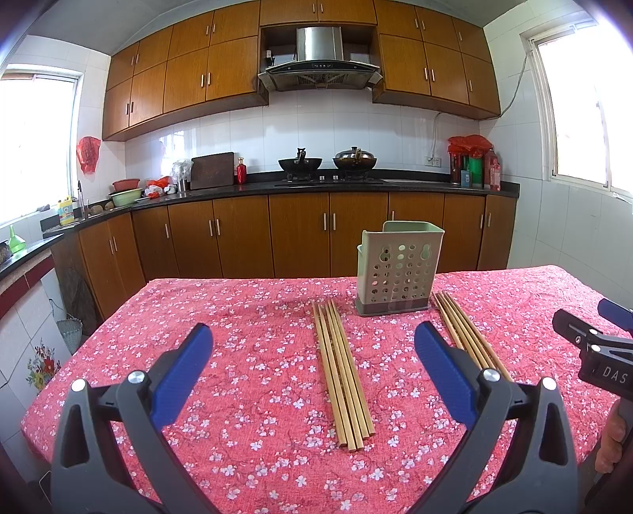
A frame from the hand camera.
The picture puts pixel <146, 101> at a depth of 1.4 m.
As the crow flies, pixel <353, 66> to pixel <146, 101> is 1.7 m.
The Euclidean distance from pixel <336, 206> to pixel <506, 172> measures 1.6 m.
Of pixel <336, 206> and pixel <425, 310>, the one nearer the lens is pixel <425, 310>.
